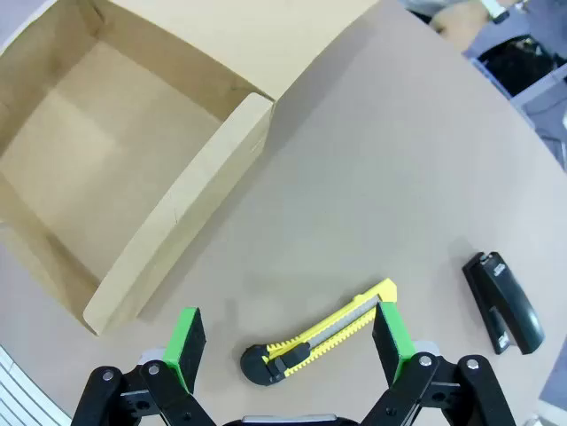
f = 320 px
Input: Please verify whether the lens is less than 20 centimetres from the spot at <280, 238>. Answer yes or no.
Output: No
Input: How far does the spot at <214, 308> lie from the point of view of this shot (centimeters)?
Output: 25.1 centimetres
Input: What's the range from the camera to the spot at <104, 88> (centimeters)?
Output: 26.7 centimetres
Input: Tell me the distance from the camera to the spot at <163, 51>. Give it in centimeters.
Output: 22.5 centimetres
